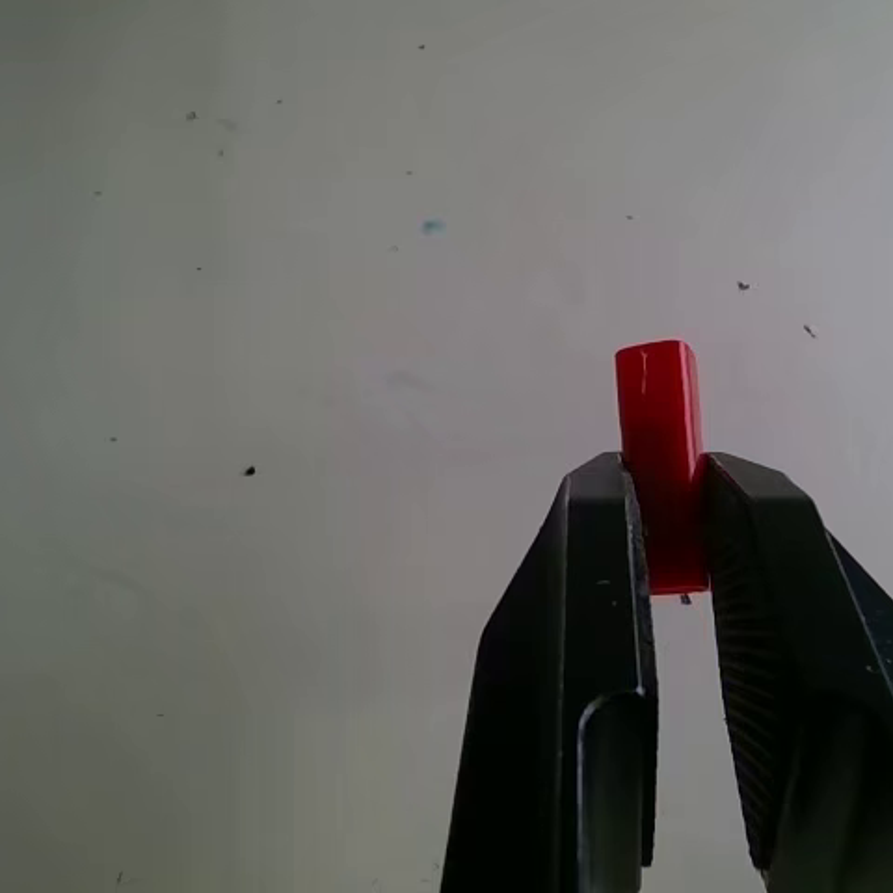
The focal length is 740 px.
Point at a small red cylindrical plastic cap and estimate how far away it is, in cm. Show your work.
Position in the image: (653, 373)
Edge pixels: (654, 343), (673, 592)
Size in pixels = √((673 - 654)² + (592 - 343)²) = 250 px
True size ≈ 3.3 cm
Distance = focal length · true size / size in pixels = 740 · 3.3 / 250 = 9.8 cm
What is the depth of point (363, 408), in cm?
17.7
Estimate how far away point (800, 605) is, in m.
0.07
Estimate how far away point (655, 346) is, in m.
0.10
